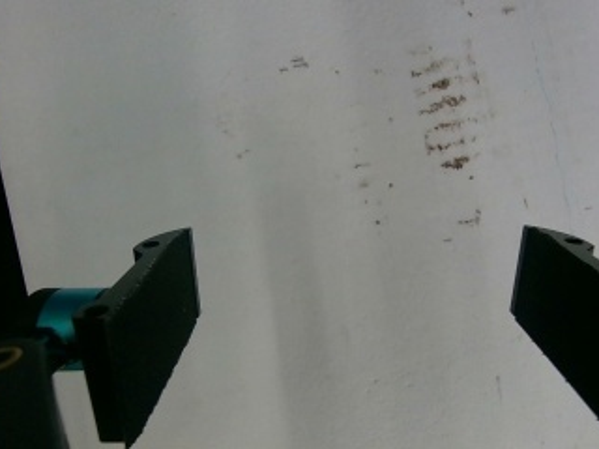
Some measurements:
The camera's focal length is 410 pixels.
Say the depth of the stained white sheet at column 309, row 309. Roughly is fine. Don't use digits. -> twenty-two centimetres
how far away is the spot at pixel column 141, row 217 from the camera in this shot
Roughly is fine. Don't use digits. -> twenty-two centimetres
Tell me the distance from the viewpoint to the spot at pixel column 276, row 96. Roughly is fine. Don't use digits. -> twenty-two centimetres
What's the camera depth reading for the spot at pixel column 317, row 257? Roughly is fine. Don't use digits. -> twenty-two centimetres
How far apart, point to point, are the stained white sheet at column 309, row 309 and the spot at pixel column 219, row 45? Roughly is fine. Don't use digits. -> fifteen centimetres
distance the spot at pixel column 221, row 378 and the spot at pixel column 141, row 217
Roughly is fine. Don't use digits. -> ten centimetres
